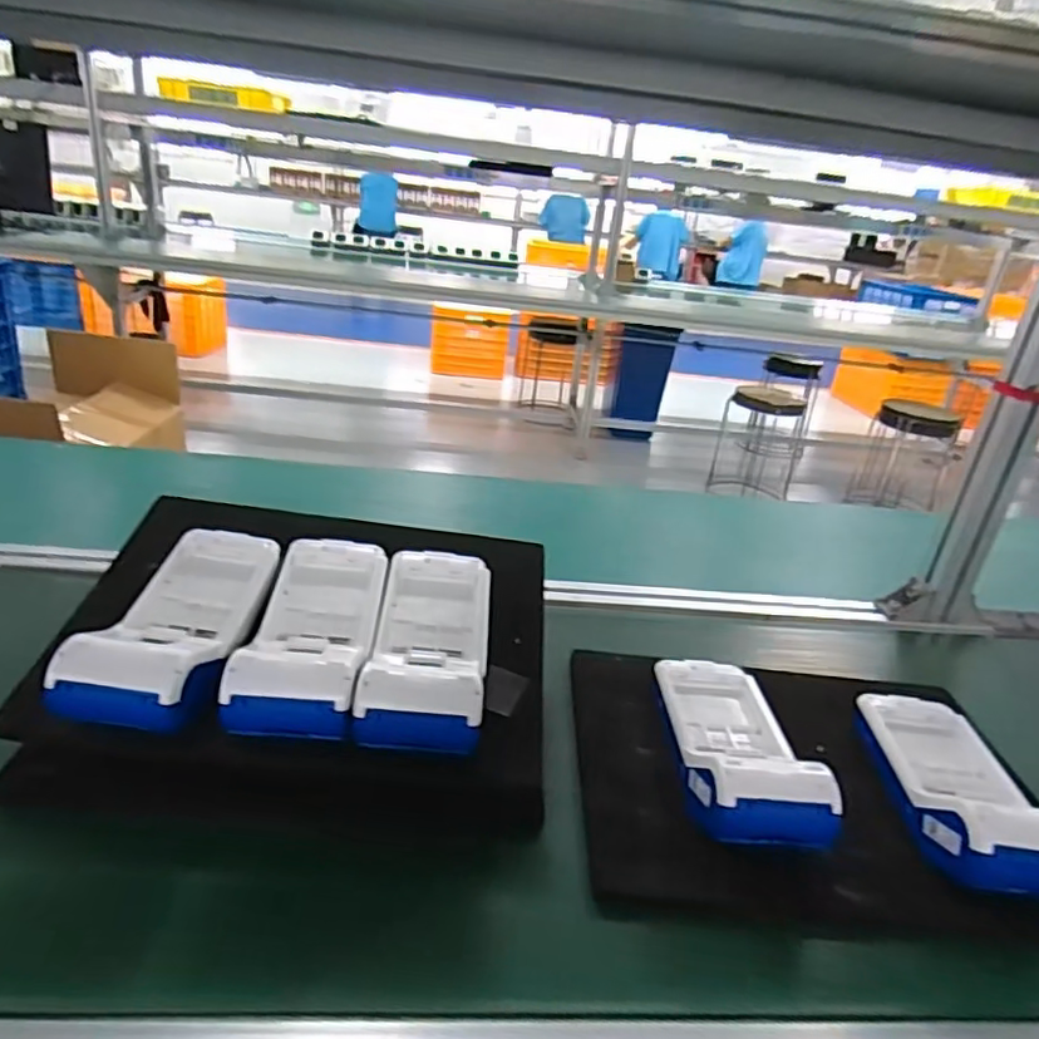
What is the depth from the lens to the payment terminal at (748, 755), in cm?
52.2
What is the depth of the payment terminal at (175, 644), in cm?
50.1
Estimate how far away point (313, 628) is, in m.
0.492
